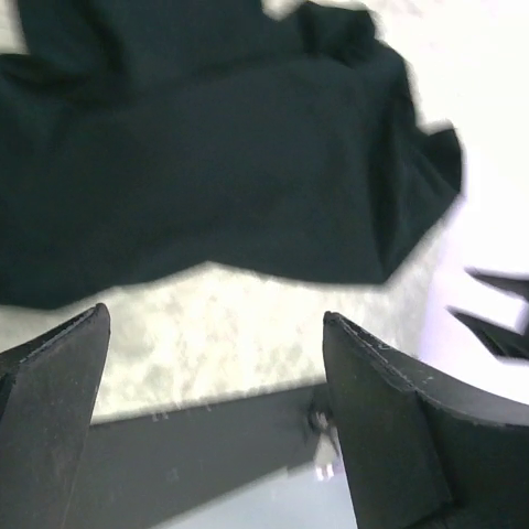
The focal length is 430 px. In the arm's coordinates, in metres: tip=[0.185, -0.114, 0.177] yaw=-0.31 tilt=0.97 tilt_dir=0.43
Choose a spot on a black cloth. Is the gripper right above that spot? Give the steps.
Black cloth: pixel (163, 137)
Where the gripper would land: (29, 243)
Gap right in the image: about 0.101 m
Gap up in the image: about 0.060 m
Image right, in the arm's axes = (cos(yaw), sin(yaw)) = (cos(-0.31), sin(-0.31)) = (0.952, -0.305)
Image up, in the arm's axes = (-sin(yaw), cos(yaw)) = (0.305, 0.952)
Move = gap right * image right + gap up * image up = 0.101 * (0.952, -0.305) + 0.060 * (0.305, 0.952) = (0.114, 0.026) m
Target = tip + move = (0.185, -0.114) + (0.114, 0.026) = (0.299, -0.088) m
Length of the move = sqrt(0.114^2 + 0.026^2) = 0.117 m
Lined up (within 0.02 m)? 0.117 >= 0.02, so no
